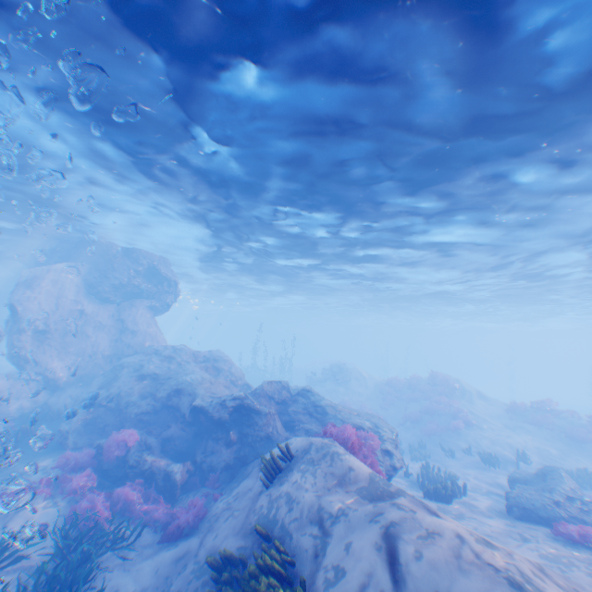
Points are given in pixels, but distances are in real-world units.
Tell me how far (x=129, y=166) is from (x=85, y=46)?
523 cm

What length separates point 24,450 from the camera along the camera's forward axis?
498 inches

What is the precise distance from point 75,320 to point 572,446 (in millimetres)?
33915

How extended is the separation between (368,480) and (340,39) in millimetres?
10266

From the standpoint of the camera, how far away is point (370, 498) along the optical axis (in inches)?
265

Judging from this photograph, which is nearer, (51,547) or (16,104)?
(51,547)

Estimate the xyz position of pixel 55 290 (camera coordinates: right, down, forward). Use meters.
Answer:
(-15.80, -0.33, 19.48)

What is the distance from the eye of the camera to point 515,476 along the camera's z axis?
13672 millimetres

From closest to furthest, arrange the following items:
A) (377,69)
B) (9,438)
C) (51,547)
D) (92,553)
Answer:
(377,69), (92,553), (51,547), (9,438)

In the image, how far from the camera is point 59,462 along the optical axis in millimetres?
11430

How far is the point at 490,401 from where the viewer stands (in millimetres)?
25828

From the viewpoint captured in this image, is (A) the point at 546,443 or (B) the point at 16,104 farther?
(A) the point at 546,443

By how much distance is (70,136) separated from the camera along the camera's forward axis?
10352mm

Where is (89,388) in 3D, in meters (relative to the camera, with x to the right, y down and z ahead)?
(-11.38, 5.12, 16.30)

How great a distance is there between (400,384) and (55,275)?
30.1 m

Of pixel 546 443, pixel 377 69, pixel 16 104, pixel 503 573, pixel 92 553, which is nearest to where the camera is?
pixel 503 573

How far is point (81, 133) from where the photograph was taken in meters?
10.2

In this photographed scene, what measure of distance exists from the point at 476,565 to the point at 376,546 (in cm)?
152

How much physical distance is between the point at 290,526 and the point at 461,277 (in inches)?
955

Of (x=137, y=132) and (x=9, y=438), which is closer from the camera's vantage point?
(x=137, y=132)

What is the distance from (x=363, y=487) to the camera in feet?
23.4

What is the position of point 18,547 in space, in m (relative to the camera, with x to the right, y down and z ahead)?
(-7.75, 7.00, 8.25)

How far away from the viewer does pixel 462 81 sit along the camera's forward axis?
23.7ft
